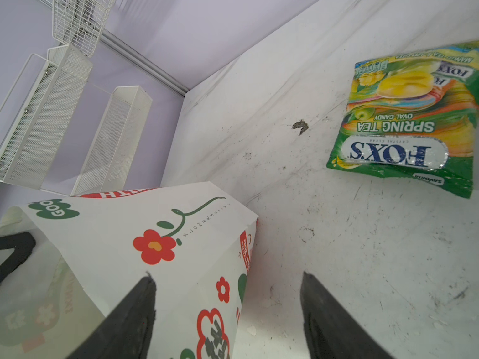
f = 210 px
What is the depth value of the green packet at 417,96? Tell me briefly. Approximately 0.22 metres.
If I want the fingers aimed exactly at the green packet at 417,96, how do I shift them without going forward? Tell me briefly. Just 0.21 metres right and 0.05 metres up.
